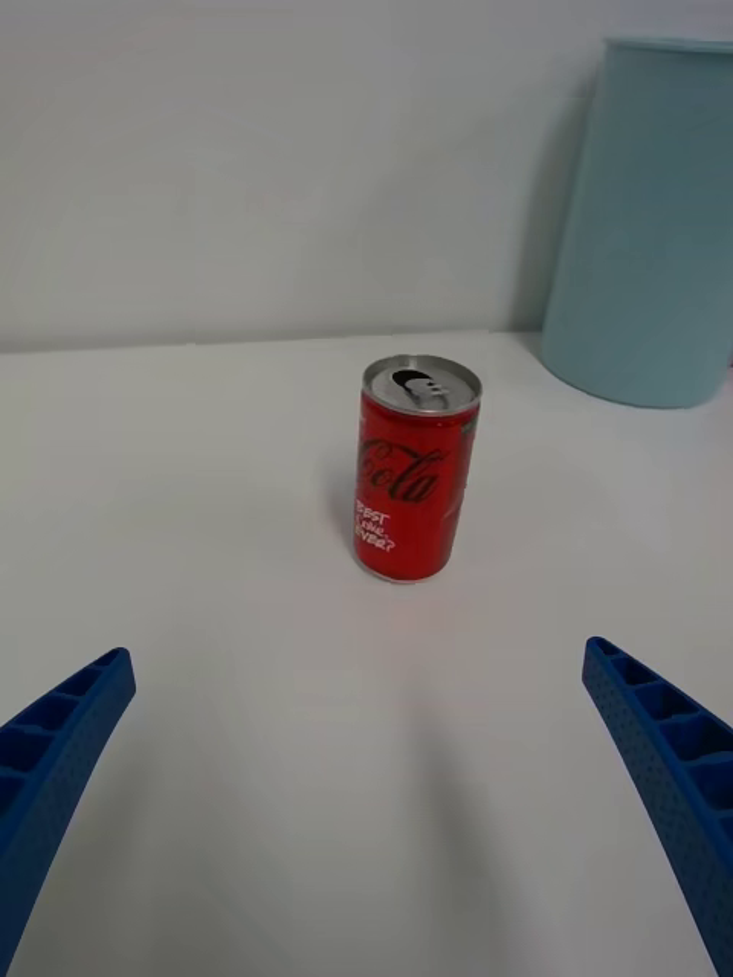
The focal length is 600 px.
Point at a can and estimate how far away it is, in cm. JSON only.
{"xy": [416, 432], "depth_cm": 24.9}
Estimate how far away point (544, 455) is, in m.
0.406
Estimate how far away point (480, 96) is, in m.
0.442
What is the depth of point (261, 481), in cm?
36.8
